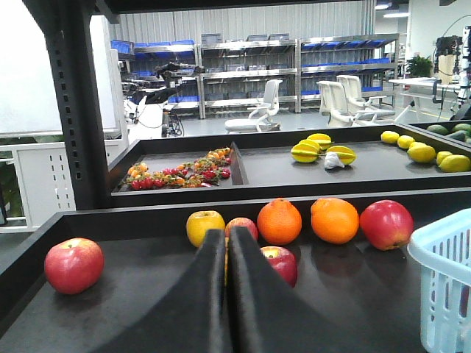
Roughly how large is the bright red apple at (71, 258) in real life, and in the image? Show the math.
Actual size ≈ 8.6 cm
Opposite edges: (64, 241), (85, 289)
Size in the image = sqrt((85 - 64)^2 + (289 - 241)^2) = 52 px
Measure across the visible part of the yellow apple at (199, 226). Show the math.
Actual size ≈ 7.7 cm
Opposite edges: (187, 235), (219, 213)
Size in the image = sqrt((219 - 187)^2 + (235 - 213)^2) = 39 px
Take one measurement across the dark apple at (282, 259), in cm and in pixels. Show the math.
Actual size ≈ 6.5 cm
Opposite edges: (268, 245), (297, 275)
Size in the image = sqrt((297 - 268)^2 + (275 - 245)^2) = 42 px
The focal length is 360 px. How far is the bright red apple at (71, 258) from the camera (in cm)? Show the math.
Depth = focal length * actual size / size in the image = 360 * 8.6 / 52 = 59.5 cm
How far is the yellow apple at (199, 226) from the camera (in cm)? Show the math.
Depth = focal length * actual size / size in the image = 360 * 7.7 / 39 = 71.1 cm
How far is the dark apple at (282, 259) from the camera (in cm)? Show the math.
Depth = focal length * actual size / size in the image = 360 * 6.5 / 42 = 55.7 cm
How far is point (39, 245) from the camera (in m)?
0.683
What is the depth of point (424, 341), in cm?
45.5
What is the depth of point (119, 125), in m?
1.412
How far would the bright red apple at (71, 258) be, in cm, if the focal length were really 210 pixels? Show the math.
Depth = focal length * actual size / size in the image = 210 * 8.6 / 52 = 34.7 cm
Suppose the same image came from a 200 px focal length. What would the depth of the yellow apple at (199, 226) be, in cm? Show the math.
Depth = focal length * actual size / size in the image = 200 * 7.7 / 39 = 39.5 cm
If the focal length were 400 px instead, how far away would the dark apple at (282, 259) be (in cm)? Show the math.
Depth = focal length * actual size / size in the image = 400 * 6.5 / 42 = 61.9 cm
